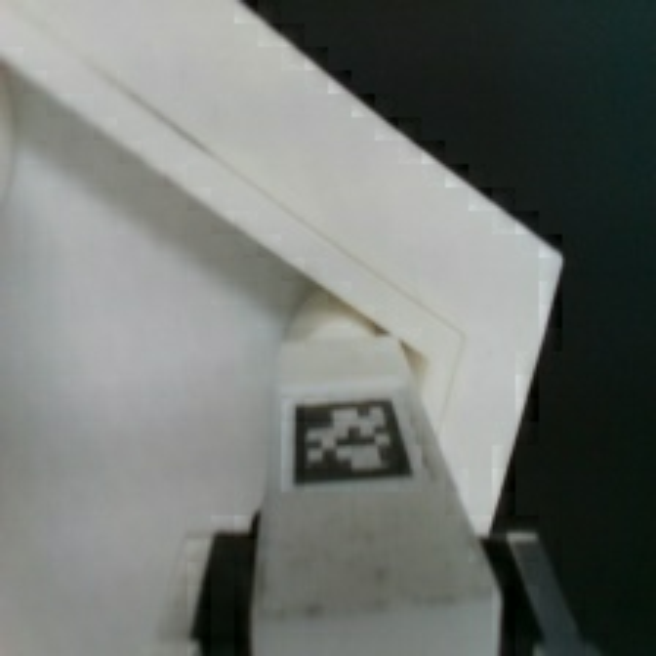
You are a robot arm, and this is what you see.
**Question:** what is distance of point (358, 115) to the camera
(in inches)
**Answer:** 4.5

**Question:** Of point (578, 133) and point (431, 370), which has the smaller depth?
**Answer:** point (431, 370)

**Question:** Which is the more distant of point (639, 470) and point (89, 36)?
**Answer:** point (639, 470)

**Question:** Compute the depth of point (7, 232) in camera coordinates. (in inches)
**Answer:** 5.4

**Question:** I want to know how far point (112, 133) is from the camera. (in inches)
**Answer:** 4.4

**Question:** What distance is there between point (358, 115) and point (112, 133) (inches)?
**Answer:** 2.3

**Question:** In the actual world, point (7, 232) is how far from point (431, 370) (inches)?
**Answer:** 5.0

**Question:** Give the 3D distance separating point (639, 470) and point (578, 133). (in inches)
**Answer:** 2.8

